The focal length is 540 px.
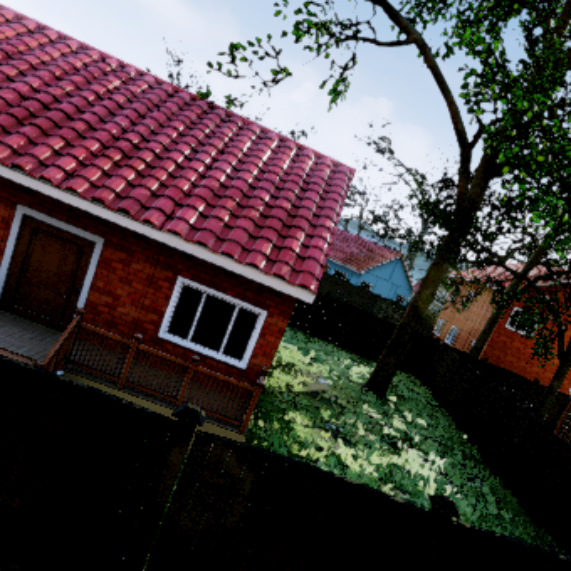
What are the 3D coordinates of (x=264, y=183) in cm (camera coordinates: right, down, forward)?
(-42, -233, 1387)

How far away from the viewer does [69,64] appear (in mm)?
15152

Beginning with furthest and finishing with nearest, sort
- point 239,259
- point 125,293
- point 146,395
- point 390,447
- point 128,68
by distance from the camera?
point 128,68
point 390,447
point 125,293
point 239,259
point 146,395

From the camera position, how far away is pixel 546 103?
16.1 metres

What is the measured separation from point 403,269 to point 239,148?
46.5m

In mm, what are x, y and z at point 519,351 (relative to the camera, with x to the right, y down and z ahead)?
(15412, 4392, 33524)

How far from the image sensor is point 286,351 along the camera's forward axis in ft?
72.5

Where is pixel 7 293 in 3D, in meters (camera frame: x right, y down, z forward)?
(-5.78, 0.30, 12.25)

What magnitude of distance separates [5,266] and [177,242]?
147 inches

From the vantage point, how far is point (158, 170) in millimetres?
12763

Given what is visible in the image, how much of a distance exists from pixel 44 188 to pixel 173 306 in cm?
320

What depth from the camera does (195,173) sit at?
1322cm

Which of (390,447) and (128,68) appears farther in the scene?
(128,68)

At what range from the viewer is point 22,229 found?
12128 millimetres

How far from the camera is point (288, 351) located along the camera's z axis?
22075 millimetres

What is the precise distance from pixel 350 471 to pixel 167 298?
5680 millimetres

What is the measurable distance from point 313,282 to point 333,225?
2.63 m

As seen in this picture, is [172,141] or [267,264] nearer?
[267,264]

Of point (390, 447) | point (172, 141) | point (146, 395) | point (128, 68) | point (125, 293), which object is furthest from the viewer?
point (128, 68)

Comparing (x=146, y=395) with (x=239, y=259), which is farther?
(x=239, y=259)

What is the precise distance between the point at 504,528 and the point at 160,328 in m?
9.46

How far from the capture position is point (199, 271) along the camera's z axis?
39.5 feet

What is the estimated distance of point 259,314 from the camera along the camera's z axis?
39.6 feet
